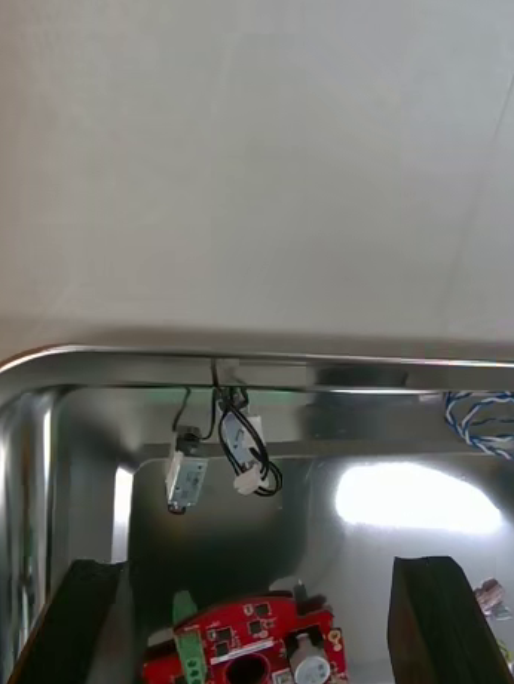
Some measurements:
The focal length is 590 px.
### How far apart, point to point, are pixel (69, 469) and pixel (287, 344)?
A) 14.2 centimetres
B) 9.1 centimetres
B

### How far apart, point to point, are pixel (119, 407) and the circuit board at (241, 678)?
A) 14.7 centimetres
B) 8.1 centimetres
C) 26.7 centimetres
A

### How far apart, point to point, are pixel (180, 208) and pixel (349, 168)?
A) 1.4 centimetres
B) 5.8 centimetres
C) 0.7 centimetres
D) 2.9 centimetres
B

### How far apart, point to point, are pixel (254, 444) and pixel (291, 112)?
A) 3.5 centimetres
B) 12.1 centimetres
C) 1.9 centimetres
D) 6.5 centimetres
B

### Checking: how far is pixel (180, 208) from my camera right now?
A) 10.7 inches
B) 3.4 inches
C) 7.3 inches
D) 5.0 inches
C

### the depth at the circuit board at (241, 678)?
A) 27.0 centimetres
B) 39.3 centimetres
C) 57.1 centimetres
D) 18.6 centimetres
A

